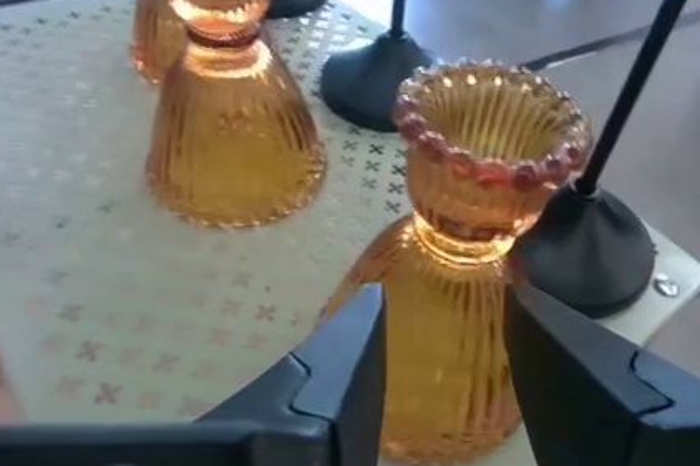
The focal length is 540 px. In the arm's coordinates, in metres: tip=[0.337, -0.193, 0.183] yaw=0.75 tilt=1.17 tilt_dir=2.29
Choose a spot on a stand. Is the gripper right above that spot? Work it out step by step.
Stand: pixel (586, 251)
Spot straight below the gripper: (445, 363)
Offset right in the picture ≈ 0.054 m
Offset up in the picture ≈ 0.059 m
Picture right, in the arm's axes = (cos(yaw), sin(yaw)) = (cos(0.75), sin(0.75)) = (0.732, 0.682)
Picture up, in the arm's axes = (-sin(yaw), cos(yaw)) = (-0.682, 0.732)
Move = offset right × picture right + offset up × picture up = 0.054 × (0.732, 0.682) + 0.059 × (-0.682, 0.732) = (-0.001, 0.080) m
Goal = tip + move = (0.337, -0.193) + (-0.001, 0.080) = (0.336, -0.113) m
Length of the move = √((-0.001)² + 0.080²) = 0.080 m
Lined up (within 0.02 m)? 0.080 ≥ 0.02, so no
